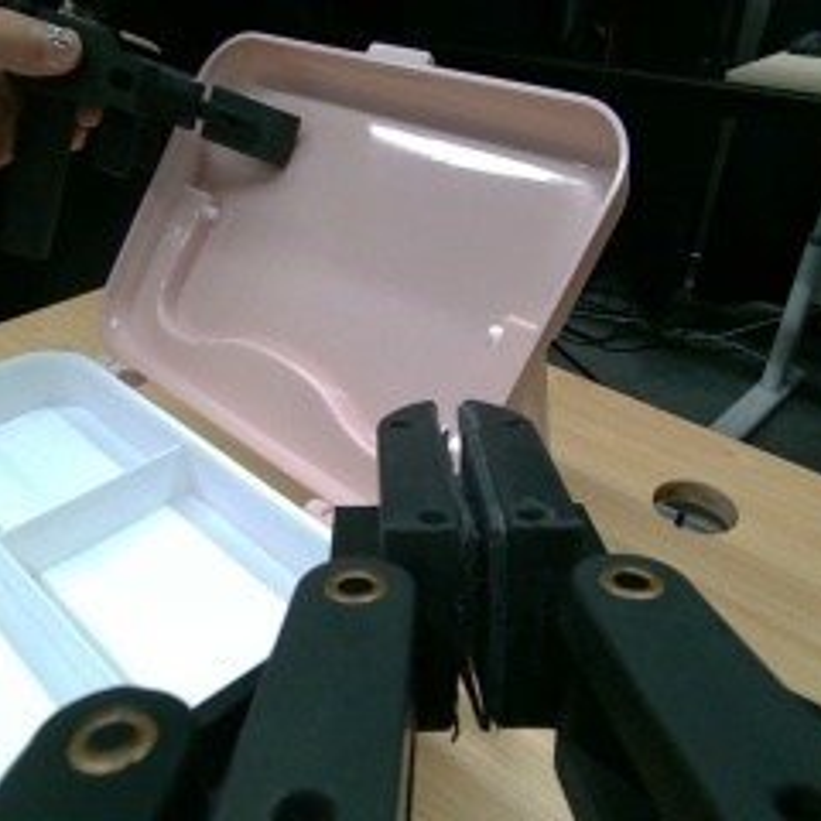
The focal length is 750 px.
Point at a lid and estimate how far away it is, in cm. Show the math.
Position in the image: (347, 285)
Edges: (267, 458), (442, 71)
Size in pixels = √((442 - 267)² + (458 - 71)²) = 425 px
Real size ≈ 16.0 cm
Distance from the camera = focal length · real size / size in pixels = 750 · 16.0 / 425 = 28.2 cm
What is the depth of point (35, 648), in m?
0.23
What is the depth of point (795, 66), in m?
1.14
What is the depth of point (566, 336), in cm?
200.1
